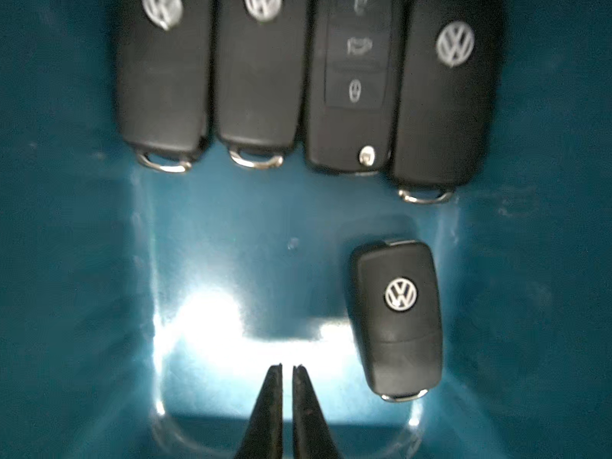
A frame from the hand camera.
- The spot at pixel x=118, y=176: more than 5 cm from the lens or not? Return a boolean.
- True
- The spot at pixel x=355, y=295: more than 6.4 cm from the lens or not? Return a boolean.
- True
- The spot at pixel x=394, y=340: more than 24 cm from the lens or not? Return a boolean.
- False
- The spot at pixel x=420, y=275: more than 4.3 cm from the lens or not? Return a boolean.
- True
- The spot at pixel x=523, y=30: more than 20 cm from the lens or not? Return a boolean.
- False
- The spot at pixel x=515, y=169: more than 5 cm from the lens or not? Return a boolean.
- True
